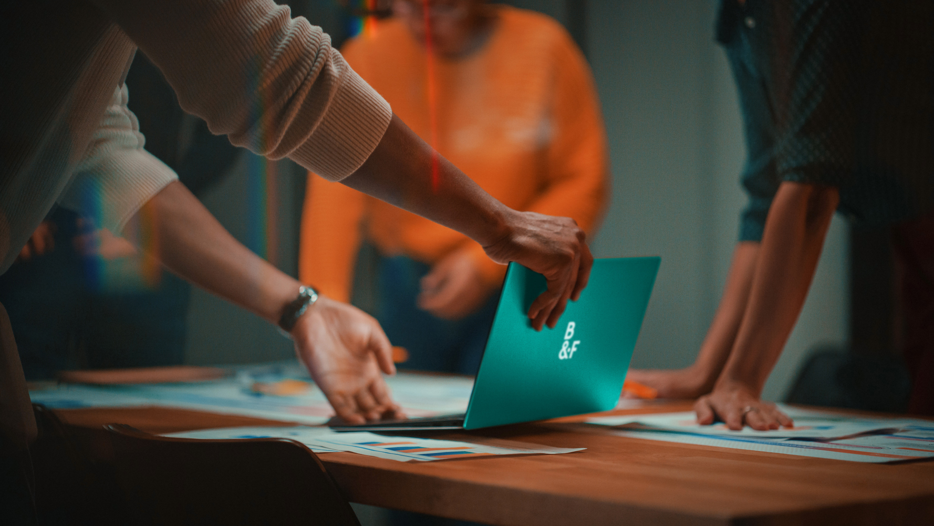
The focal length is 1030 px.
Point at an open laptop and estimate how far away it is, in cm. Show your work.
Position in the image: (552, 353)
Edge pixels: (333, 428), (659, 263)
Size in pixels = sqrt((659 - 333)^2 + (428 - 263)^2) = 365 px
True size ≈ 41.0 cm
Depth = focal length * true size / size in pixels = 1030 * 41.0 / 365 = 115.7 cm
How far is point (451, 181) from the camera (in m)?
1.05
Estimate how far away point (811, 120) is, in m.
1.36
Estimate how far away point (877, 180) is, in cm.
154.2
